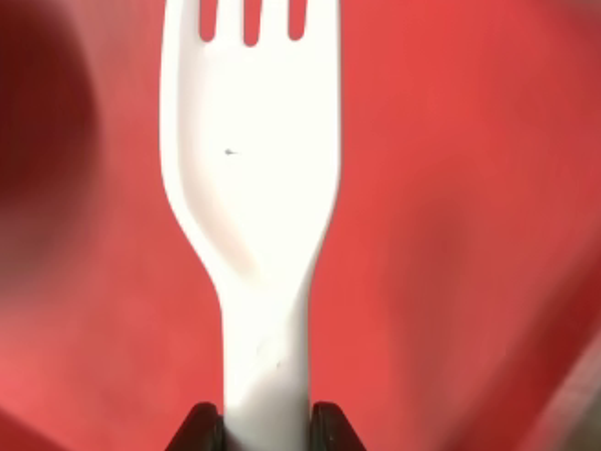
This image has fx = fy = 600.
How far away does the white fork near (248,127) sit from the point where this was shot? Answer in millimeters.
90
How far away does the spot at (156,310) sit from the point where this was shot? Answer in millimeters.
173
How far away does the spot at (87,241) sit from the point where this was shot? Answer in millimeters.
171
